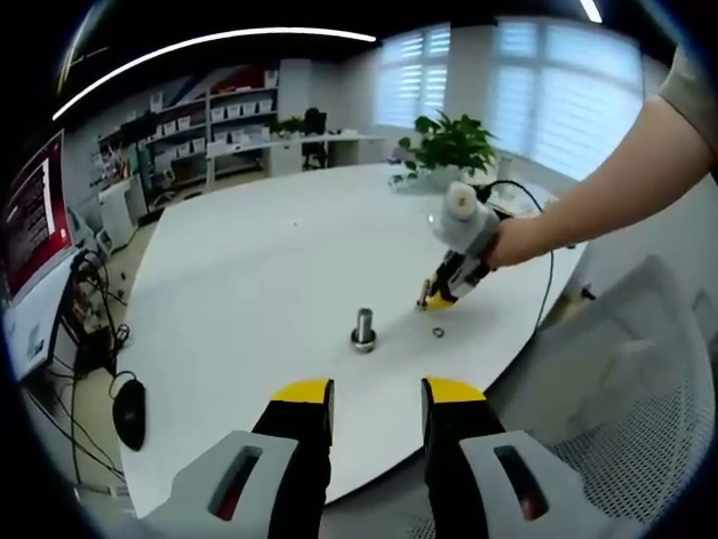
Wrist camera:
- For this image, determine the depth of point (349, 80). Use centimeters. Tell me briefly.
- Seen from the camera, point (349, 80) lies at a depth of 411.4 centimeters.
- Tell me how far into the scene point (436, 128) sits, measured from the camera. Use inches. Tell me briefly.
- Point (436, 128) appears at a camera distance of 34.8 inches.
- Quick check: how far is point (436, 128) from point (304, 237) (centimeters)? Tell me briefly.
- Measured in 3D, the distance from point (436, 128) to point (304, 237) is 75.7 centimeters.
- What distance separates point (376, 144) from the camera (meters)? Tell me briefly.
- From where the picture was taken, point (376, 144) is about 3.174 meters away.
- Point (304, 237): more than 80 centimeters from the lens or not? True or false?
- False
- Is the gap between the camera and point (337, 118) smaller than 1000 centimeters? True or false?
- True
